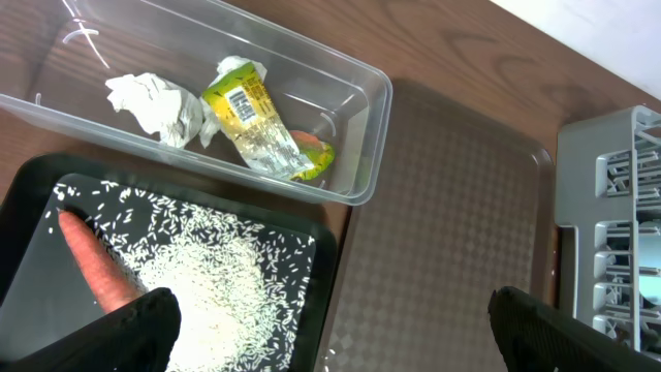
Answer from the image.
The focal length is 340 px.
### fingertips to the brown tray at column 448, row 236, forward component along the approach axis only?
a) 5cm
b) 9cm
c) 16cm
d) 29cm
d) 29cm

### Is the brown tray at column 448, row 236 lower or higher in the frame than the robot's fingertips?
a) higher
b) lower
a) higher

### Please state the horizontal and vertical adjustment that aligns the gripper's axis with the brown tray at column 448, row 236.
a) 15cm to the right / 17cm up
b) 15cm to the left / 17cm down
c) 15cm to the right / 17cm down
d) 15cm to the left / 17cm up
c) 15cm to the right / 17cm down

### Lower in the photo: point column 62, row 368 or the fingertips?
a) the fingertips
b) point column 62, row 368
b) point column 62, row 368

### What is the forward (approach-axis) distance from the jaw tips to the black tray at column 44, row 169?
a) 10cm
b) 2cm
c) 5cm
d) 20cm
d) 20cm

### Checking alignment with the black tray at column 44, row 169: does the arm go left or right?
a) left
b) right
a) left

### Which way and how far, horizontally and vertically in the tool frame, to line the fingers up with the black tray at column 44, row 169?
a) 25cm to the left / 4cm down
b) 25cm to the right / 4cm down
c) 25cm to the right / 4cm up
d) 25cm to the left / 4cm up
a) 25cm to the left / 4cm down

